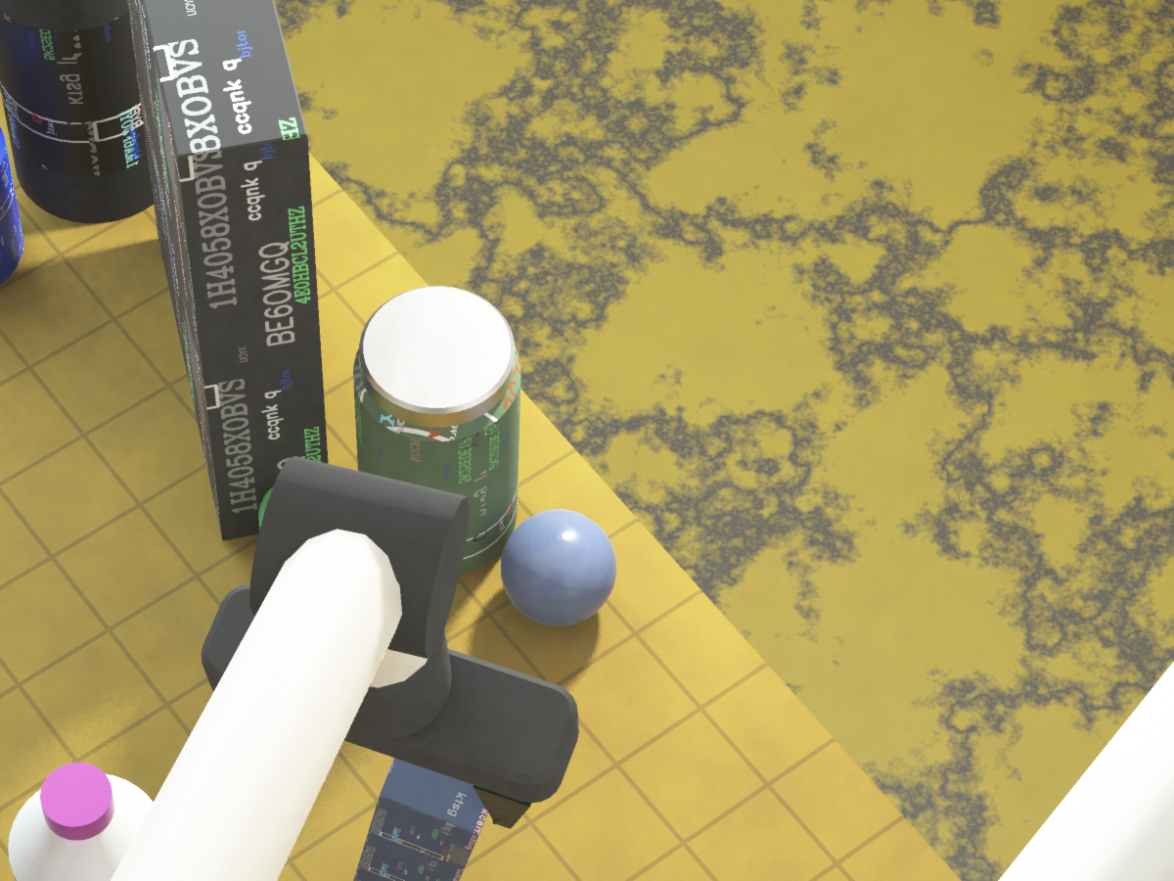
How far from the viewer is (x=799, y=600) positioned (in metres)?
2.41

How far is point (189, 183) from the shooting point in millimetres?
1357

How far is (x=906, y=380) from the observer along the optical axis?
99.37 inches

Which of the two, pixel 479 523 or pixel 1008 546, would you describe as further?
pixel 1008 546

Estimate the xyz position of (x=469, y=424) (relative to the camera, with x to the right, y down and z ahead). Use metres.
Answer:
(-0.054, -0.007, 1.482)

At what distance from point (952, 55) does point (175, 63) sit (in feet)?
4.70

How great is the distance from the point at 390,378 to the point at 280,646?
1.618 feet

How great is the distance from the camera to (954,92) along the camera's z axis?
268.4cm

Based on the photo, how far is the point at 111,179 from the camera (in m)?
1.67

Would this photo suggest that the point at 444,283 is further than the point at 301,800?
Yes

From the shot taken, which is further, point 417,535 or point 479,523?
point 479,523

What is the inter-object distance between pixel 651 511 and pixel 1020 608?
0.29 metres

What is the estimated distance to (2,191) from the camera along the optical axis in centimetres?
162.3

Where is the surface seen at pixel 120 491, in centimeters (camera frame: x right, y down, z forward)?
(-23.2, 2.6, 161.1)

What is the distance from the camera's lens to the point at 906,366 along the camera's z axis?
2.53 meters

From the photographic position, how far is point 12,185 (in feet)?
5.38

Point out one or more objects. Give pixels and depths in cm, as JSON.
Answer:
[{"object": "box", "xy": [421, 827], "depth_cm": 128.4}, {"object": "ball", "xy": [558, 568], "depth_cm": 153.4}]

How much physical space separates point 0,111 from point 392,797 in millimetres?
1489
